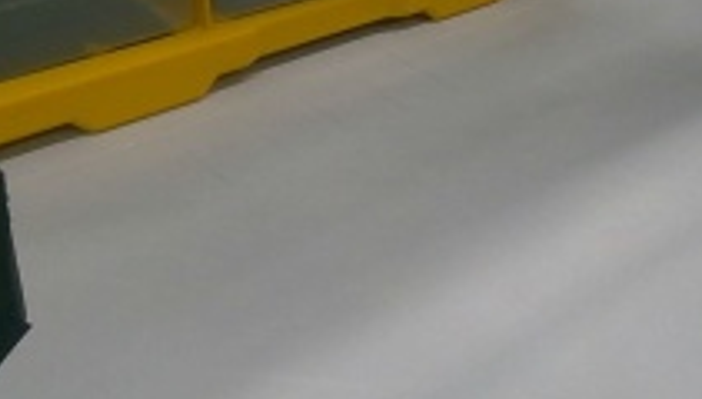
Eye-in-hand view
Q1. Estimate how far from the lens pixel (38, 297) is.
A: 0.309 m
B: 0.456 m
C: 0.209 m
A1. C

Q2. Estimate how far from the lens pixel (118, 131) is.
A: 0.160 m
B: 0.287 m
A2. B

Q3. How much farther into the scene does pixel (194, 224) lie than pixel (351, 327)?
A: 0.035 m
B: 0.060 m
A3. A

Q4. Camera distance of pixel (164, 377)?
A: 0.095 m
B: 0.189 m
C: 0.047 m
D: 0.376 m
A4. B

